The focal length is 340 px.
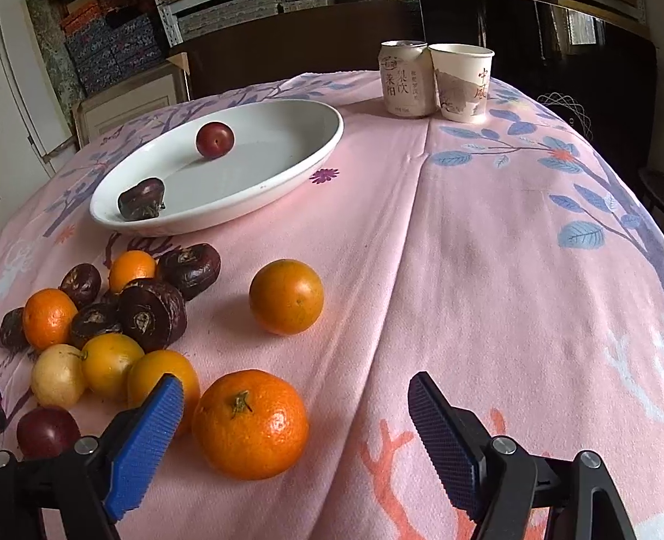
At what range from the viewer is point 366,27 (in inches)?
35.52

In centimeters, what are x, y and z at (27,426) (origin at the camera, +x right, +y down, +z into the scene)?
(-14.7, 7.5, 9.9)

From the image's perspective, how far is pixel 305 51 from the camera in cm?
98.6

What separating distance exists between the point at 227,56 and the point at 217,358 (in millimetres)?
1229

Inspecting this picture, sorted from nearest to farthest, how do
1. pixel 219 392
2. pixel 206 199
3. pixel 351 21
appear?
pixel 219 392, pixel 206 199, pixel 351 21

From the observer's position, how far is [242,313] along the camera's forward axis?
7.25 inches

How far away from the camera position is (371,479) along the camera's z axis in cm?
11.2

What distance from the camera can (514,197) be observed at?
217 millimetres

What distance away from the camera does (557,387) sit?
0.122m

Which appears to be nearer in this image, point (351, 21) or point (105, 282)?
point (105, 282)

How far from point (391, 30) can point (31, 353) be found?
1203 millimetres

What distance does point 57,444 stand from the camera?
10.4 cm

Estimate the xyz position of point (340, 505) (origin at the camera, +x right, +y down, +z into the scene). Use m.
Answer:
(0.005, 0.089, 0.106)

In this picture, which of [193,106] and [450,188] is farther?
[193,106]

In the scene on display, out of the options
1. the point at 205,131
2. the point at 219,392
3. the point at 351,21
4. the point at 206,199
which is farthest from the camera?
the point at 351,21

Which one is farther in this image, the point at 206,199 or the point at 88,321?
the point at 206,199

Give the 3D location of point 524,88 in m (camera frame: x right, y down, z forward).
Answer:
(1.393, -1.285, 1.850)

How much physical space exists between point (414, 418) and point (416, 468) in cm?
2.9

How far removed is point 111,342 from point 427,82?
38.1 cm

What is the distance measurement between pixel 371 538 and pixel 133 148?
578 mm

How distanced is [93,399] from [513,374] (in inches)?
8.81

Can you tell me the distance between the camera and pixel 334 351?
0.518 ft

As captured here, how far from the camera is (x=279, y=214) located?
0.816 feet
